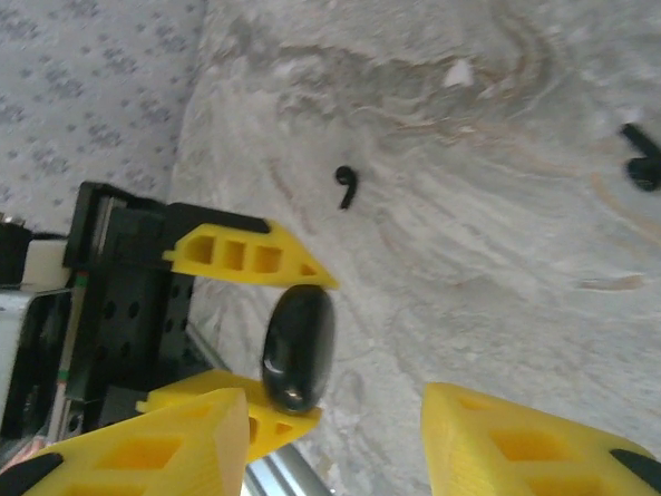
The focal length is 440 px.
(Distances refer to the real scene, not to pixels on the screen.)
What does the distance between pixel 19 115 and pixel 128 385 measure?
60.6cm

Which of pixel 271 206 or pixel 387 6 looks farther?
pixel 271 206

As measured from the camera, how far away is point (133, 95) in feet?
2.189

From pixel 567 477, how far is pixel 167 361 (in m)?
0.173

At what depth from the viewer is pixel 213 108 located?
1.898ft

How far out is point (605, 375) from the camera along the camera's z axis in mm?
182

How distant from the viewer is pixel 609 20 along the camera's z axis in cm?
19.5

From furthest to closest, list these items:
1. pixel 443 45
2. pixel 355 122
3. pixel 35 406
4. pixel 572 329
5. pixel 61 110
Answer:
pixel 61 110 > pixel 355 122 > pixel 443 45 > pixel 572 329 > pixel 35 406

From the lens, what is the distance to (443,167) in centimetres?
26.3

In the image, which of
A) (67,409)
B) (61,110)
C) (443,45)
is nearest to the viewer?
(67,409)

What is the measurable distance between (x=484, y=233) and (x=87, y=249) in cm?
18.9

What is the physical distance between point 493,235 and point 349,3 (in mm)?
245

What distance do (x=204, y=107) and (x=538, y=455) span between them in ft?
2.036

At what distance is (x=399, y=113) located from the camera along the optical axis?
0.298m

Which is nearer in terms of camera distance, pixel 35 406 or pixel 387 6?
pixel 35 406

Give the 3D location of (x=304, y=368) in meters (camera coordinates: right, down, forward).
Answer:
(-0.009, 0.043, 0.155)

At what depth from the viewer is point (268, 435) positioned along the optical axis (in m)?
0.160

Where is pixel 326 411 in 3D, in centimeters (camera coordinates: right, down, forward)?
(-0.3, 12.1, 32.4)

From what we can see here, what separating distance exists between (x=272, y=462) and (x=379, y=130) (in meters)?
0.287

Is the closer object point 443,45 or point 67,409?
point 67,409

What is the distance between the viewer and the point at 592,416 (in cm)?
18.4

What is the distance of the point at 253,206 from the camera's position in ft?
1.482

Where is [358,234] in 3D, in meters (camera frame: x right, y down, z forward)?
(0.020, -0.010, 0.317)
